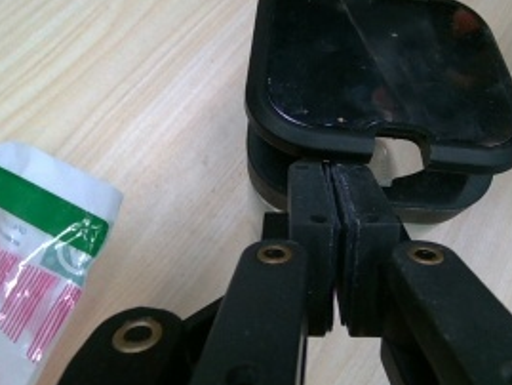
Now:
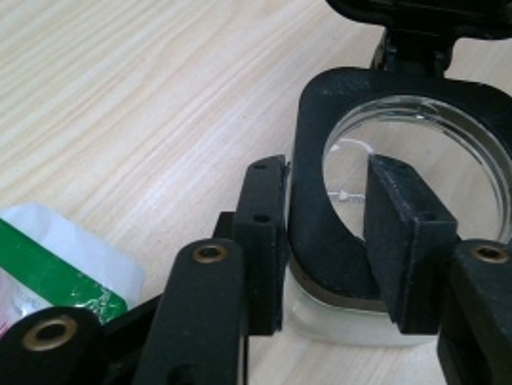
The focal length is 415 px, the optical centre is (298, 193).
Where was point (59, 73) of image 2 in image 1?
[23, 22]
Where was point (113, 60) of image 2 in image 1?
[77, 7]
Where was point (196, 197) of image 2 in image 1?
[169, 138]
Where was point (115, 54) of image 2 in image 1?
[78, 1]
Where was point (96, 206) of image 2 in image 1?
[72, 151]
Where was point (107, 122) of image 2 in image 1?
[76, 70]
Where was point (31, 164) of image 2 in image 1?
[3, 113]
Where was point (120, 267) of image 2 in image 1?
[99, 193]
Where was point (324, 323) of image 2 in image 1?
hidden
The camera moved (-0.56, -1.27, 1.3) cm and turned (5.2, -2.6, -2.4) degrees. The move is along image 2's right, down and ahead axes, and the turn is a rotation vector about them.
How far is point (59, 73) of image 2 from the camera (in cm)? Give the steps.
In image 1: (23, 22)
Lens distortion: small
With the camera's turn undone = (23, 22) rotated by (-5.2, 2.6, 2.4) degrees = (64, 58)
Shift in y = 58 - 73 = -15 px
Pixels from centre = 58 - 193 = -135 px
Depth = (focal length * move down - pixels from centre * move ahead) / shift = (415 * (-1.27) - (-135) * 1.3) / (-15) = (-527.05 - (-175.5)) / (-15) = -351.55 / (-15) = 23.4 cm
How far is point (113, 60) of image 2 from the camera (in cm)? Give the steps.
In image 1: (77, 7)
Lens distortion: small
With the camera's turn undone = (77, 7) rotated by (-5.2, 2.6, 2.4) degrees = (115, 46)
Shift in y = 46 - 60 = -14 px
Pixels from centre = 46 - 193 = -147 px
Depth = (focal length * move down - pixels from centre * move ahead) / shift = (415 * (-1.27) - (-147) * 1.3) / (-14) = (-527.05 - (-191.1)) / (-14) = -335.95 / (-14) = 24.0 cm
